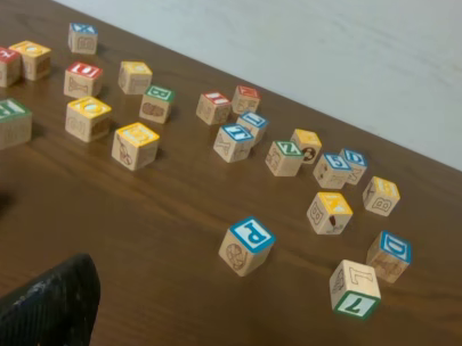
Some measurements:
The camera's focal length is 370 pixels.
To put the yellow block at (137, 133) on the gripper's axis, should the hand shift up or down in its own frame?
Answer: down
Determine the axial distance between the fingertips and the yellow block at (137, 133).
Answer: 24.8 centimeters
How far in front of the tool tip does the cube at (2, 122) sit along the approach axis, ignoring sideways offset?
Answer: 20.6 centimeters
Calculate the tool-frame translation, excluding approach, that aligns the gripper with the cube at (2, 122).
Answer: left by 22.5 centimeters, then down by 3.7 centimeters
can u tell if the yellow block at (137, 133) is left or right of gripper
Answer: left
